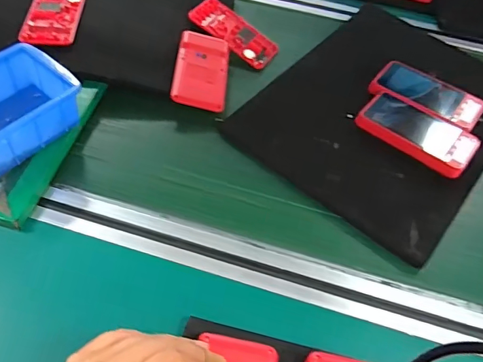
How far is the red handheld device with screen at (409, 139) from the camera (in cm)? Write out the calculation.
Opposite edges: (364, 105), (470, 162)
True size ≈ 13.4 cm
Size in the image = √((470 − 364)² + (162 − 105)²) = 120 px
Focal length ≈ 430 px
Distance from the camera = focal length × true size / size in the image = 430 × 13.4 / 120 = 48.0 cm
